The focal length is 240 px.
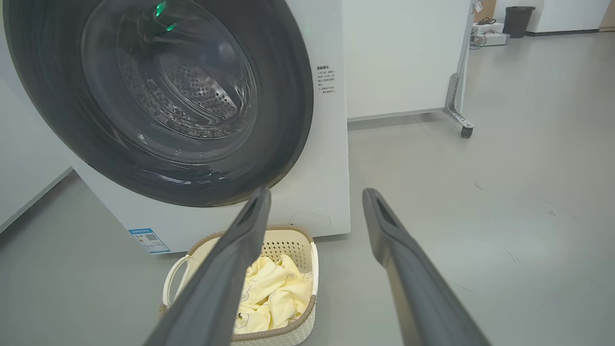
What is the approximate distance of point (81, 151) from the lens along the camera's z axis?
0.411 metres

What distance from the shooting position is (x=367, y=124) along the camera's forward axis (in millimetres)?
1187

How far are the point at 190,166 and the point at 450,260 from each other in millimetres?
622

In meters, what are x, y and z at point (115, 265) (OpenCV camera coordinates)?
(-0.551, 0.274, 0.664)

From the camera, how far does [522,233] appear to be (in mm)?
596

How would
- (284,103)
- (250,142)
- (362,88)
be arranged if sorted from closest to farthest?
(284,103) → (250,142) → (362,88)

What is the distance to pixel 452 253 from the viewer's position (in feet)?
1.886

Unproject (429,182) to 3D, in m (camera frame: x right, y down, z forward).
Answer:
(0.411, 0.042, 0.792)

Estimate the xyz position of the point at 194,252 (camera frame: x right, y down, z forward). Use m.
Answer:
(-0.239, 0.176, 0.504)

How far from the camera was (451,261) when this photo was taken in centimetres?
56.1

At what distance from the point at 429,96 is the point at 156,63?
41.15 inches

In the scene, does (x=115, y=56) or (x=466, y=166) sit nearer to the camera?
(x=115, y=56)

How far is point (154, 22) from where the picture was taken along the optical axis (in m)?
0.348

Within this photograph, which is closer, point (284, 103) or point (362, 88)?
point (284, 103)

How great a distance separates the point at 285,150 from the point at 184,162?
20.8cm

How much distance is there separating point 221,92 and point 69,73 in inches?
8.95

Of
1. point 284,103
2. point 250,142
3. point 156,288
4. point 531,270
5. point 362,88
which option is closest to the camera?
point 284,103

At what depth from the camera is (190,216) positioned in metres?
0.557

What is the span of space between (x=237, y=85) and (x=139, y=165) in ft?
0.782

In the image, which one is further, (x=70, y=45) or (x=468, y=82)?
(x=468, y=82)

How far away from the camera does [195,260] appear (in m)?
0.505

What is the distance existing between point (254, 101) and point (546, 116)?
1.360 metres

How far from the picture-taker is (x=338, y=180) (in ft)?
1.677
